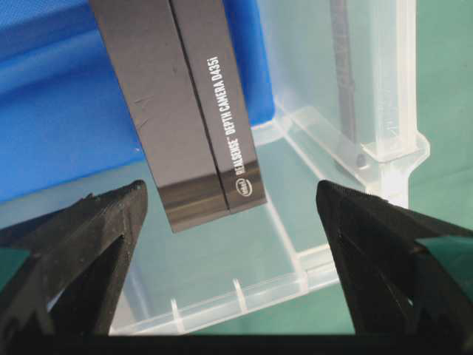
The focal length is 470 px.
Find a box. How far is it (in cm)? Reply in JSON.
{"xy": [193, 103], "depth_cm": 21.3}
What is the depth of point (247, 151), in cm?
23.1
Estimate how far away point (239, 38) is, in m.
0.29
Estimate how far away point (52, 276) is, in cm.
9.8
